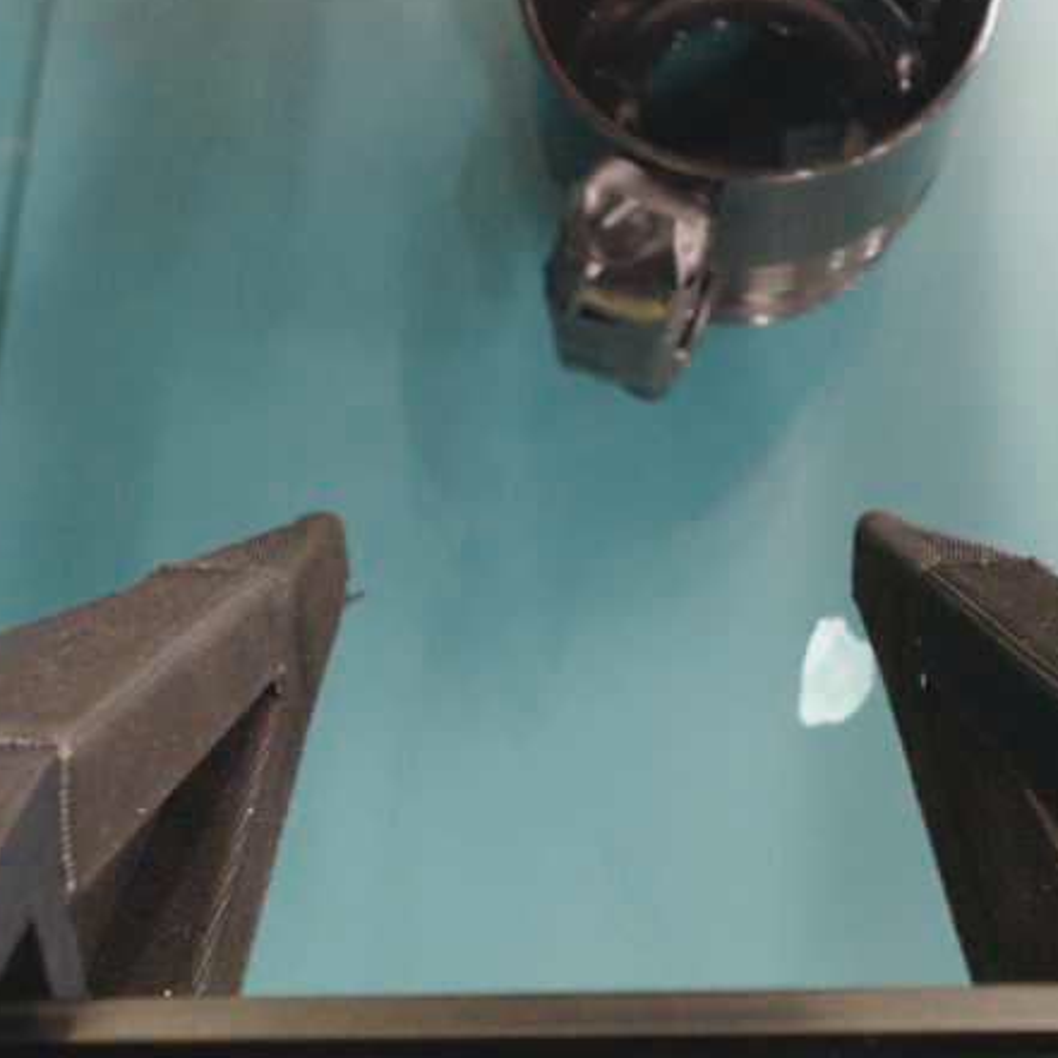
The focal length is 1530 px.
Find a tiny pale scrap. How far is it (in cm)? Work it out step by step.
Location: (836, 675)
Opposite edges: (838, 615), (838, 725)
Apparent span = 725 - 615 = 110 px
True span ≈ 1.9 cm
Distance from the camera = focal length * true span / apparent span = 1530 * 1.9 / 110 = 26.4 cm
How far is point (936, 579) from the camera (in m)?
0.137
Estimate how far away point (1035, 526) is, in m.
0.266
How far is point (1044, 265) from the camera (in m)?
0.280
